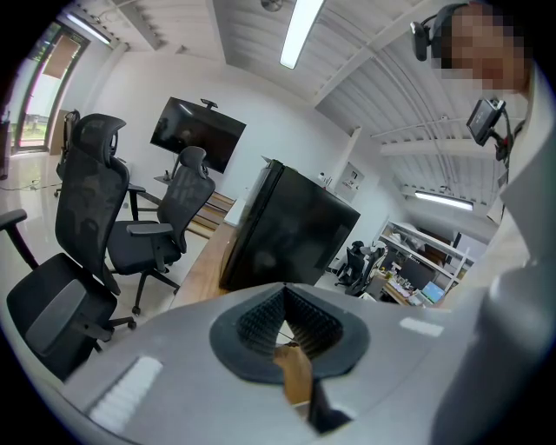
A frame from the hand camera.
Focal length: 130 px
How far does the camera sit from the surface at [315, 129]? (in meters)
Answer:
Its depth is about 1.863 meters.
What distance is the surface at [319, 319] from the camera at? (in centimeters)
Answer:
The surface at [319, 319] sits about 6.8 centimeters away.
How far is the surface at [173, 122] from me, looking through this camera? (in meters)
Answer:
The depth is 1.174 meters.
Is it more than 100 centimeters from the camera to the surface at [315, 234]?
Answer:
No
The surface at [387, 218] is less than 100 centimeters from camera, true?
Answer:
No
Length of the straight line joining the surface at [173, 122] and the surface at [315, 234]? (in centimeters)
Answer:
Around 213.4 centimeters.
